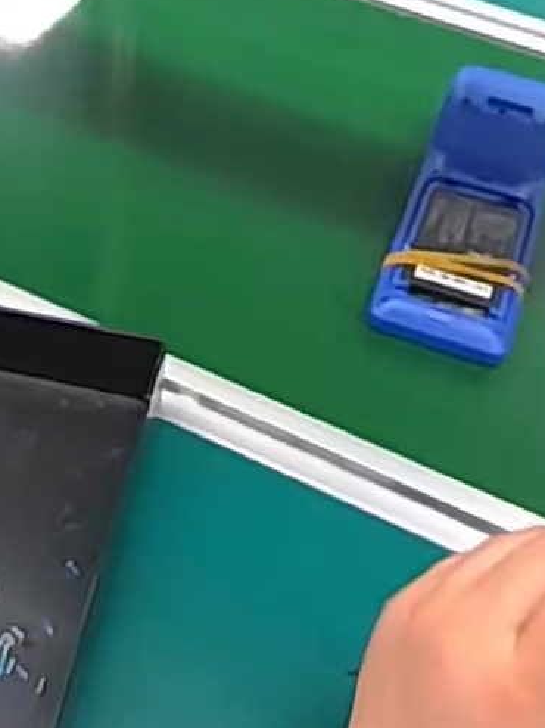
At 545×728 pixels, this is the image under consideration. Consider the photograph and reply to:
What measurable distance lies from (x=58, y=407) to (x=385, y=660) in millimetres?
261

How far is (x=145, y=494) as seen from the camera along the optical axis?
54.0 cm

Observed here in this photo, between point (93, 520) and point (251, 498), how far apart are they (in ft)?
0.27

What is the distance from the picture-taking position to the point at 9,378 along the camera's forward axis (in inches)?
22.91

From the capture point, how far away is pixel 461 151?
28.53 inches

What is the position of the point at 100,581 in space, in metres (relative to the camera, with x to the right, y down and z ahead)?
(-0.081, 0.103, 0.509)

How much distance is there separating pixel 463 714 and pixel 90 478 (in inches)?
9.99

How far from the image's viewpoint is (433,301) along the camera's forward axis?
65.4cm

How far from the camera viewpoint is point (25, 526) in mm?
521

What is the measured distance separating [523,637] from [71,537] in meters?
0.25

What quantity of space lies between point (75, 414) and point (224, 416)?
8.1 centimetres

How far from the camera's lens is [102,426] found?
0.56 meters

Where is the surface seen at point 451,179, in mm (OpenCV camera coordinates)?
(112, -118, 709)

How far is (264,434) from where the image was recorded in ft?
1.92

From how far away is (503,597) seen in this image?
1.139 ft

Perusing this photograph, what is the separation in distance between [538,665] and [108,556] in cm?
24.3

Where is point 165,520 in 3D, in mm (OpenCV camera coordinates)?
(-53, 77, 536)

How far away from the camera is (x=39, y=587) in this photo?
502 mm
